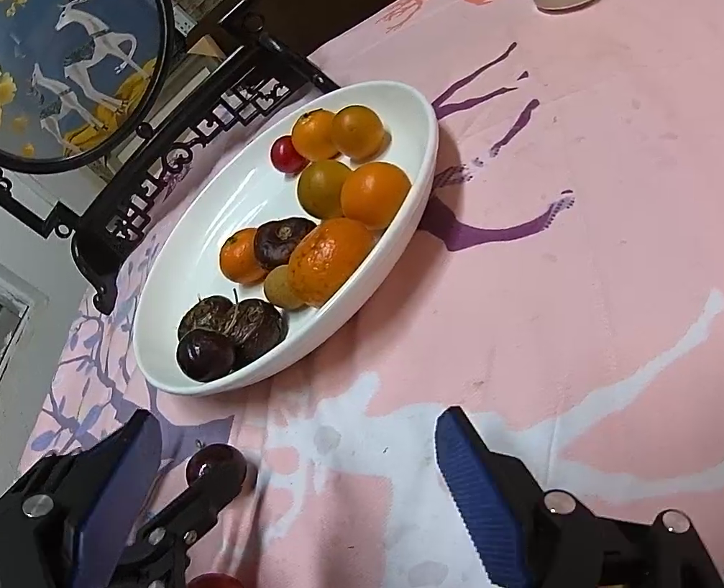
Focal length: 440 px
From the camera's point of view, which is nearer: point [407, 34] or point [469, 586]?
=> Point [469, 586].
In this photo, does point [635, 295] lie less than 300mm from the point the shot was taken from?
=> Yes.
Of the two, point [290, 70] and point [226, 142], which one is farther back?
=> Point [226, 142].
camera to point [318, 113] distance pls
=> ~307mm.
From the camera, how far is point [89, 14]?
=> ~341mm.
